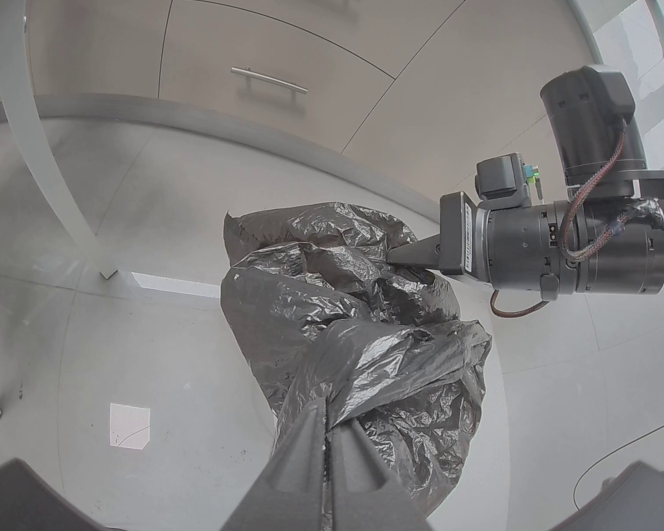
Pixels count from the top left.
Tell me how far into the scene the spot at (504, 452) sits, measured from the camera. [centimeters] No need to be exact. approximately 56 cm
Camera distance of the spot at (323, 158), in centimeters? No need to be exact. approximately 62 cm
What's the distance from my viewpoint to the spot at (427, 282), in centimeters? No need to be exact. approximately 18 cm
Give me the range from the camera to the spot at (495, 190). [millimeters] approximately 138 mm
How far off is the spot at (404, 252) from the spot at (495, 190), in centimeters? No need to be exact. approximately 8 cm
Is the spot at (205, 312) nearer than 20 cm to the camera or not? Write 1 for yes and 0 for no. 0
